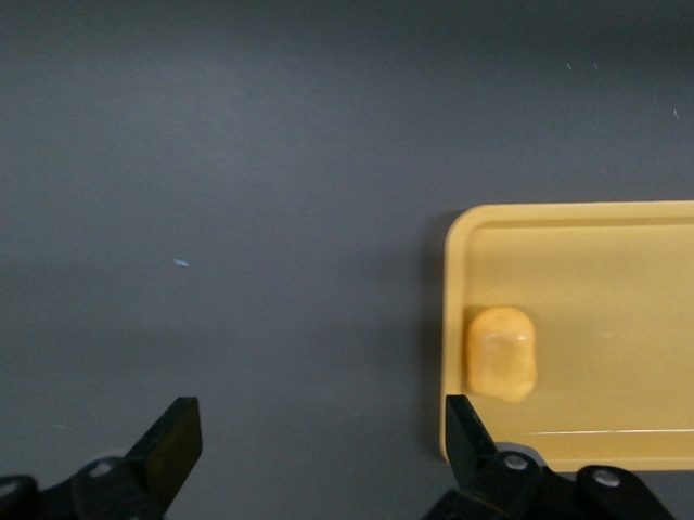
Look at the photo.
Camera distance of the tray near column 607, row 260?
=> 38.6 cm
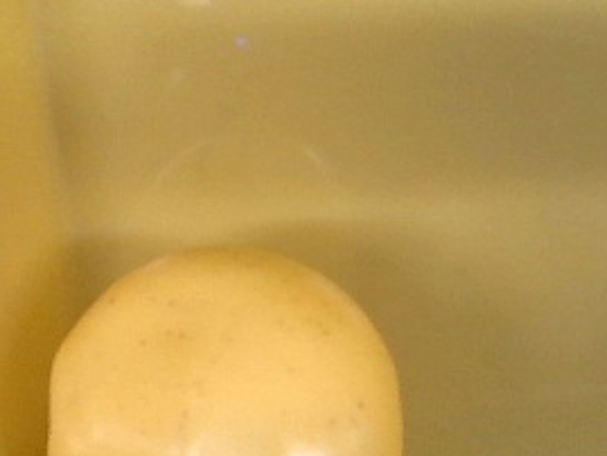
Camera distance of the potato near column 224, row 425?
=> 11.7 cm
